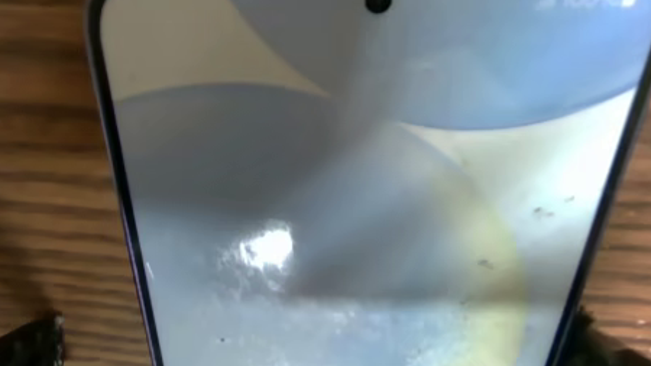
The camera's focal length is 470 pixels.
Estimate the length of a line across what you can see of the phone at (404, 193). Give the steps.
Physical span ≈ 7.9 cm
Edges: (117, 193), (614, 193)
Span in the image = 614 - 117 = 497 px
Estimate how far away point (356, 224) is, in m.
0.076
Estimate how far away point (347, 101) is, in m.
0.067
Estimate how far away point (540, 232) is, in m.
0.076
